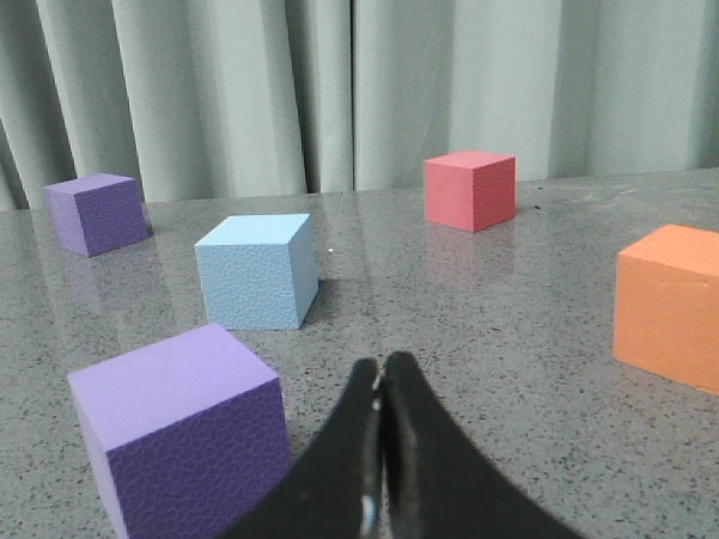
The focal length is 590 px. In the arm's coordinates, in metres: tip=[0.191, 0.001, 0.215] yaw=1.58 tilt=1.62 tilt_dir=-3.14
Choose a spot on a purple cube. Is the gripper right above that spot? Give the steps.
Purple cube: at (186, 440)
Going straight down, the gripper lands: below the image
Error right in the image ≈ -0.073 m
Error up in the image ≈ 0.068 m
Image right, in the arm's axes = (cos(yaw), sin(yaw)) = (cos(1.58), sin(1.58)) = (-0.009, 1.000)
Image up, in the arm's axes = (-sin(yaw), cos(yaw)) = (-1.000, -0.009)
Move = error right × image right + error up × image up = -0.073 × (-0.009, 1.000) + 0.068 × (-1.000, -0.009) = (-0.067, -0.074) m
Target = tip + move = (0.191, 0.001) + (-0.067, -0.074) = (0.124, -0.073) m
Length of the move = √((-0.067)² + (-0.074)²) = 0.100 m
Lined up (within 0.02 m)? 0.100 ≥ 0.02, so no
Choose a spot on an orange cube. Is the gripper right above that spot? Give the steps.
Orange cube: at (690, 308)
Going straight down, the gripper lands: below the image
Error right in the image ≈ 0.138 m
Error up in the image ≈ 0.159 m
Image right, in the arm's axes = (cos(yaw), sin(yaw)) = (cos(1.58), sin(1.58)) = (-0.009, 1.000)
Image up, in the arm's axes = (-sin(yaw), cos(yaw)) = (-1.000, -0.009)
Move = error right × image right + error up × image up = 0.138 × (-0.009, 1.000) + 0.159 × (-1.000, -0.009) = (-0.160, 0.137) m
Target = tip + move = (0.191, 0.001) + (-0.160, 0.137) = (0.031, 0.138) m
Length of the move = √((-0.160)² + 0.137²) = 0.211 m
Lined up (within 0.02 m)? 0.211 ≥ 0.02, so no
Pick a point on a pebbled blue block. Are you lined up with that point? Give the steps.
Pebbled blue block: at (259, 270)
Going straight down, the gripper lands: below the image
Error right in the image ≈ -0.086 m
Error up in the image ≈ 0.245 m
Image right, in the arm's axes = (cos(yaw), sin(yaw)) = (cos(1.58), sin(1.58)) = (-0.009, 1.000)
Image up, in the arm's axes = (-sin(yaw), cos(yaw)) = (-1.000, -0.009)
Move = error right × image right + error up × image up = -0.086 × (-0.009, 1.000) + 0.245 × (-1.000, -0.009) = (-0.244, -0.088) m
Target = tip + move = (0.191, 0.001) + (-0.244, -0.088) = (-0.053, -0.087) m
Length of the move = √((-0.244)² + (-0.088)²) = 0.259 m
Lined up (within 0.02 m)? 0.259 ≥ 0.02, so no
